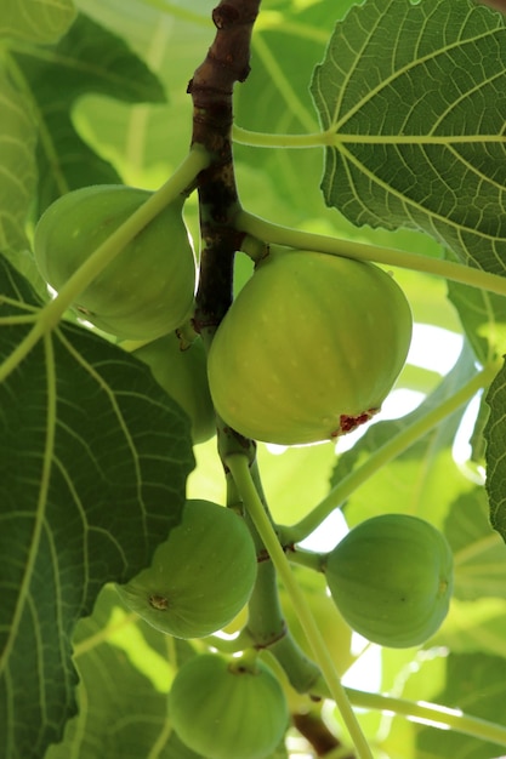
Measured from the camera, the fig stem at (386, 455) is 41.3 cm away.
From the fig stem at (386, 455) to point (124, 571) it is 10.7 cm.
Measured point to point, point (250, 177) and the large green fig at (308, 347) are 16.8 cm apart.
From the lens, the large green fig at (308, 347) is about 32.2 cm away.
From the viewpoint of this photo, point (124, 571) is 33.1 cm away.
